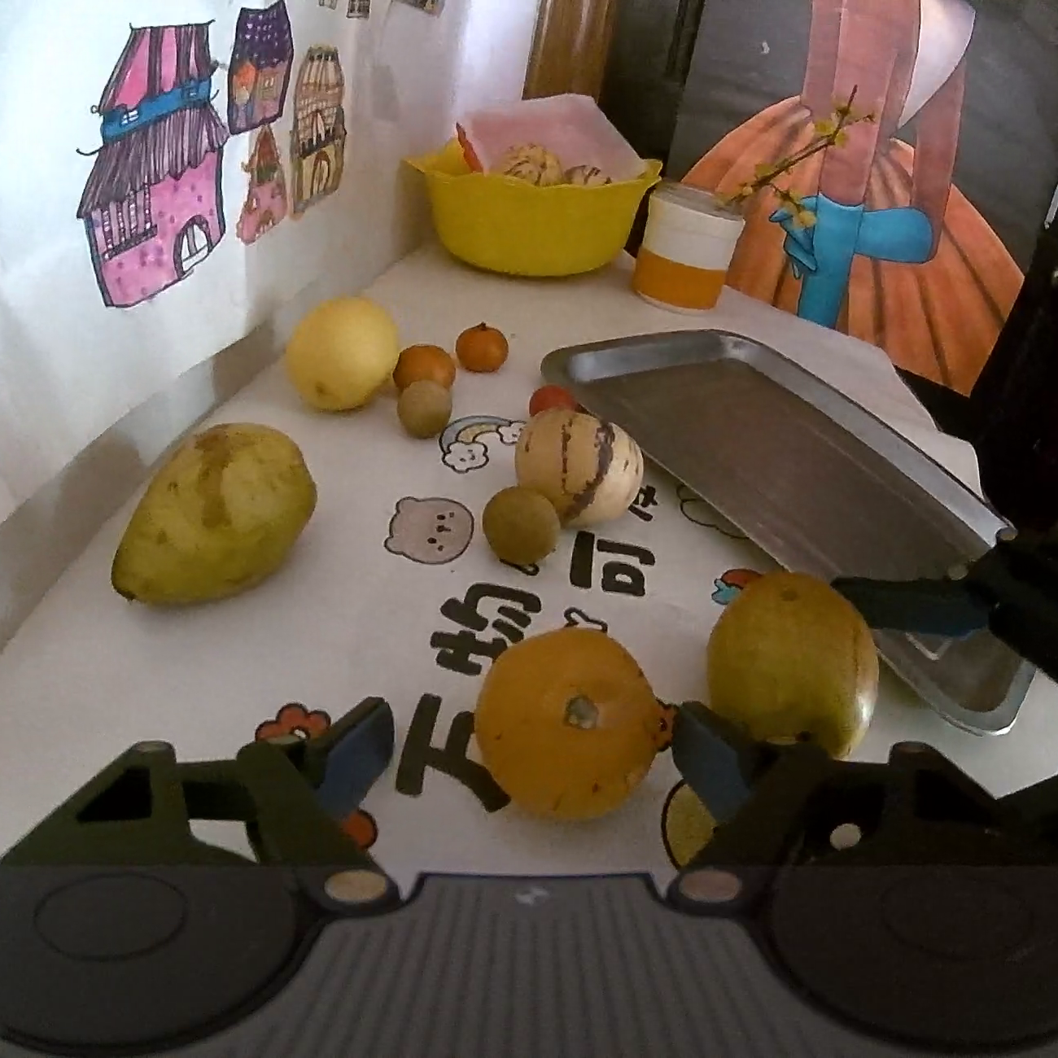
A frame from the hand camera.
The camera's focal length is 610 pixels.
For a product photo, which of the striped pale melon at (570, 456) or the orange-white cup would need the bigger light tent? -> the orange-white cup
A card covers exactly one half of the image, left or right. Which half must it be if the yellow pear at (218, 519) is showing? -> right
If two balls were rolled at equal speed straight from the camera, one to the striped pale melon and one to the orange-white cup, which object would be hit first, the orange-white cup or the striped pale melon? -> the striped pale melon
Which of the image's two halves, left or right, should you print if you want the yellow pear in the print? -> left
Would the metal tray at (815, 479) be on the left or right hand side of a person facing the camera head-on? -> left
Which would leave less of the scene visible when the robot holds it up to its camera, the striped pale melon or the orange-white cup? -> the orange-white cup
